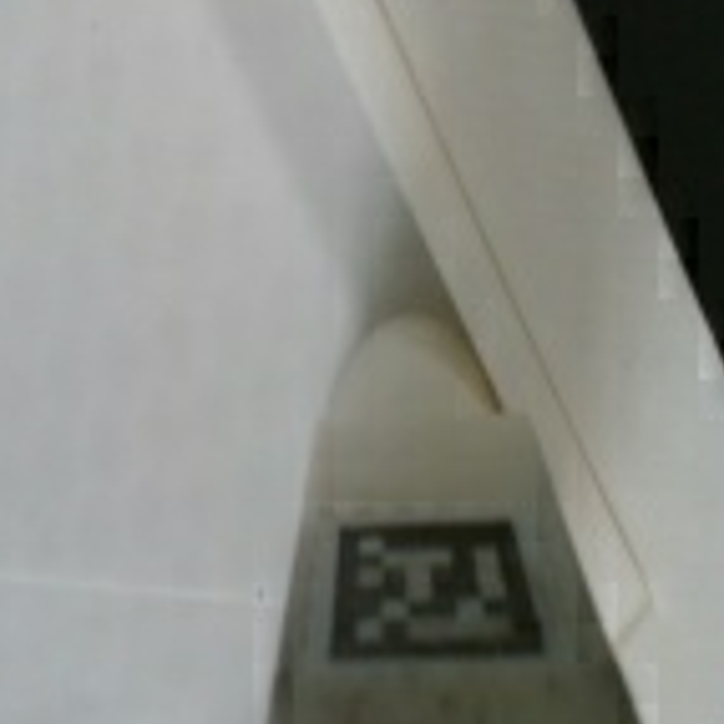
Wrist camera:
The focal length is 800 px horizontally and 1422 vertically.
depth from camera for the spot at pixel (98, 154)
Roughly 5.4 in.
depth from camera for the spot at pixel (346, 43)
Roughly 4.4 in.
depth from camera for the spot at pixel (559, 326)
Roughly 4.6 in.
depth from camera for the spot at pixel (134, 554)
Roughly 5.8 in.
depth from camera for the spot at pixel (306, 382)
Roughly 5.6 in.
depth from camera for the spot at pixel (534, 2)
Roughly 4.3 in.
